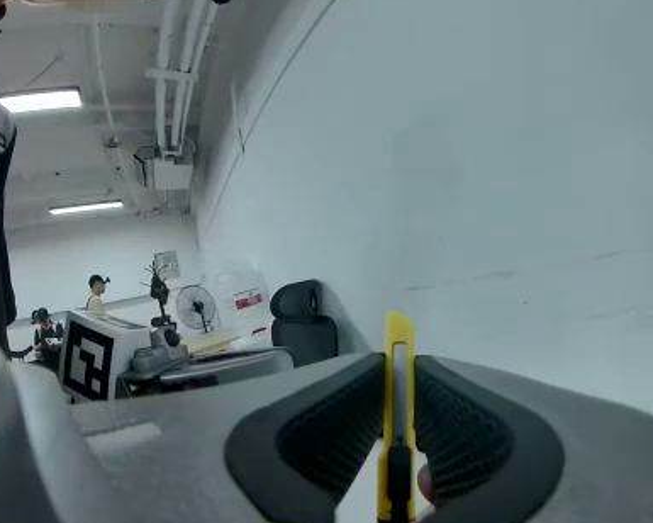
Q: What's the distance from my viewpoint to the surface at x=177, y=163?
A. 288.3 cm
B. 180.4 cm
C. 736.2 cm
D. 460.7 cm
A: A. 288.3 cm
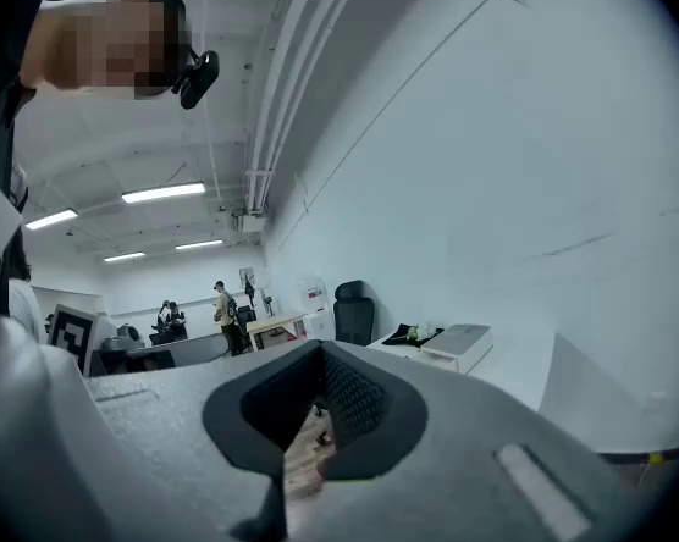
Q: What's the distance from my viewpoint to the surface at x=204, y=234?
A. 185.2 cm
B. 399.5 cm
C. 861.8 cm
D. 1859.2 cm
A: B. 399.5 cm
